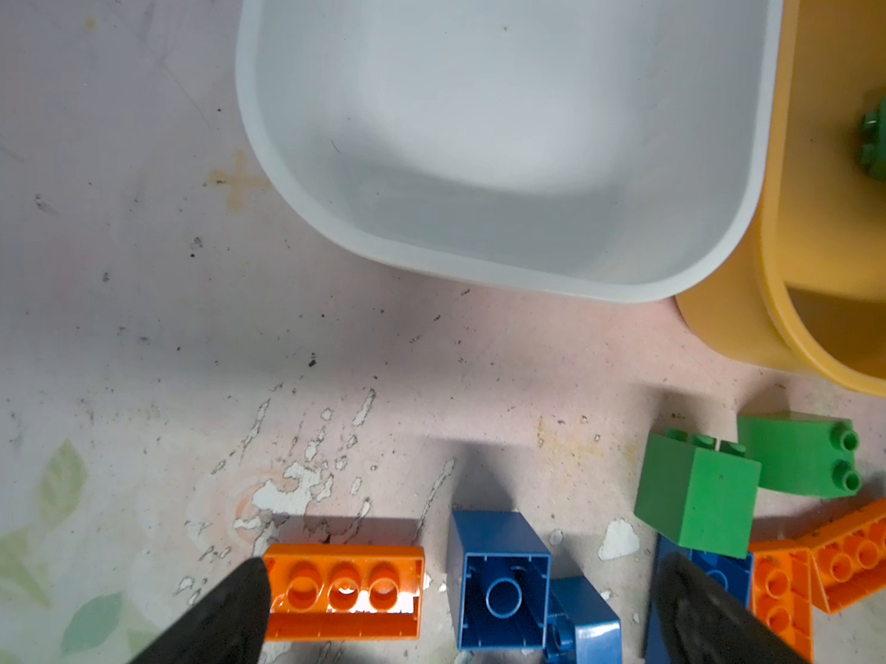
Input: If the arm must approach the blue brick at (497, 552) from the side without crossing over the orange brick at (344, 592) in the image, should it come from the left or right?
Output: Right
Input: Would moving the gripper rightward in the image take it from the blue brick at (497, 552) toward the green brick at (802, 447)?
Output: Yes
Input: Turning the camera which way, right or left, would fail to move the green brick at (802, 447) toward the centre of the frame?
Output: Left
Input: If a perception system reported the green lego at (696, 496)'s side relative to the gripper in the camera view without error, which side would it report, left or right?
Output: Right
Input: If this image were spun half a turn, would the gripper appear right of the green lego at (696, 496)?
Output: Yes
Input: If you cropped rows off the bottom of the photo one at a time, which of the blue brick at (497, 552) or the green brick at (802, 447) would disappear first?
Output: The blue brick
